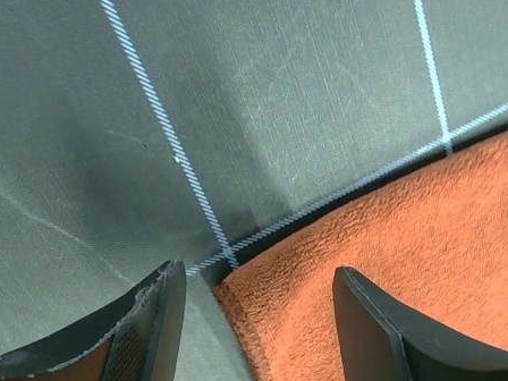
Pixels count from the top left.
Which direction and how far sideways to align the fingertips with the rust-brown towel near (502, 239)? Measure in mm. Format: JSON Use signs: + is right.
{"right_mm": 121}
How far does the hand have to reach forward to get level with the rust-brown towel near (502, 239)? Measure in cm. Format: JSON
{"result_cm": 5}
